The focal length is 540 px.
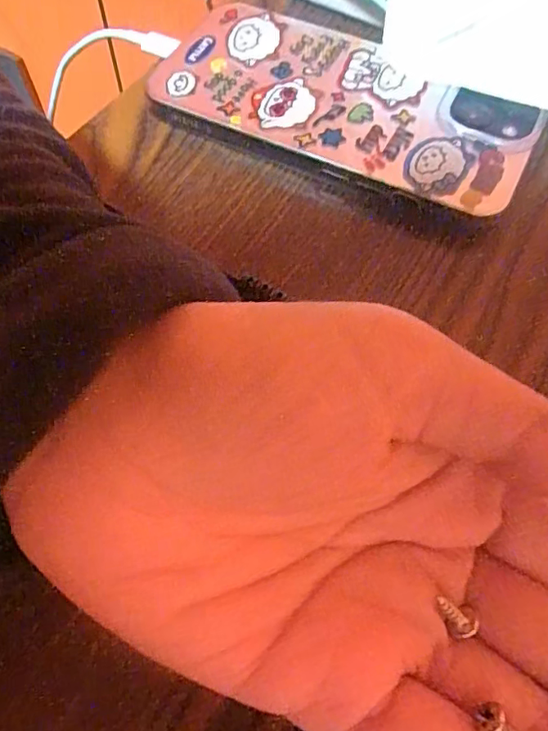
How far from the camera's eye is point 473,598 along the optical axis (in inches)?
4.26

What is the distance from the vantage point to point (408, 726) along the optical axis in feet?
0.312

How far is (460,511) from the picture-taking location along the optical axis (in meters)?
0.110

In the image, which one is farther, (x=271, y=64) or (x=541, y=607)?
(x=271, y=64)

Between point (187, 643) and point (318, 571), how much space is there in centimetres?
2.7

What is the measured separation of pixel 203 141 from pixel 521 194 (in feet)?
0.390

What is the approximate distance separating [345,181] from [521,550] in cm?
13.4

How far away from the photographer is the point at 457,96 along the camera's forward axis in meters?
0.207

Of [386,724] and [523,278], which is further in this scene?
[523,278]

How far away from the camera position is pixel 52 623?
0.136 metres

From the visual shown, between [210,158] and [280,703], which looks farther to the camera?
[210,158]

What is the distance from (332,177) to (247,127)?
0.124 ft

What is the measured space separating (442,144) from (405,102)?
0.080 ft

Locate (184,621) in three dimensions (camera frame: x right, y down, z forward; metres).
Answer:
(-0.015, 0.043, 0.092)

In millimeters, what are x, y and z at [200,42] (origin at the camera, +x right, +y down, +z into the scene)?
(-30, -129, 216)

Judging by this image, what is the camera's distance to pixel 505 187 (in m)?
0.188

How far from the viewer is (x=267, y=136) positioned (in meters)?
0.198

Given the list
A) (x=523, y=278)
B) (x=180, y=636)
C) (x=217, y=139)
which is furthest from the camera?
(x=217, y=139)

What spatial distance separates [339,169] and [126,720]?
0.578 feet

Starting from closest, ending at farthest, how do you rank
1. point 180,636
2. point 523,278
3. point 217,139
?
point 180,636, point 523,278, point 217,139

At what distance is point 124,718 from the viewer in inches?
4.98

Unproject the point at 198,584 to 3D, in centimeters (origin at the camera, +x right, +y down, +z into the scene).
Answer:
(-1.3, 3.7, 9.3)

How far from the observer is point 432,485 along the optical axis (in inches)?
4.28
